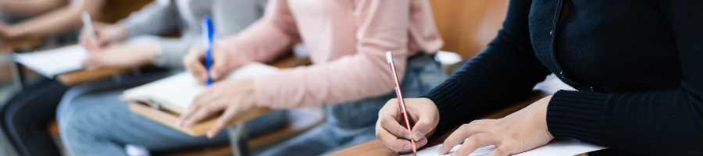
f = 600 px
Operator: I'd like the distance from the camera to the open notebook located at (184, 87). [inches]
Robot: Roughly 46 inches from the viewpoint.
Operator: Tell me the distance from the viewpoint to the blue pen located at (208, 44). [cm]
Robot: 126 centimeters from the camera.
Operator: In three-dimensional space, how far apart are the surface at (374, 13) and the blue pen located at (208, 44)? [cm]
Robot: I get 40 centimeters.
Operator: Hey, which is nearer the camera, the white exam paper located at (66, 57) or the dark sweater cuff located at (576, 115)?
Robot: The dark sweater cuff, by the look of it.
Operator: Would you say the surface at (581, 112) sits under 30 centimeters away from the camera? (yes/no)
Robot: No.
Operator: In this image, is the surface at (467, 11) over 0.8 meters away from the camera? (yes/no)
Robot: Yes.
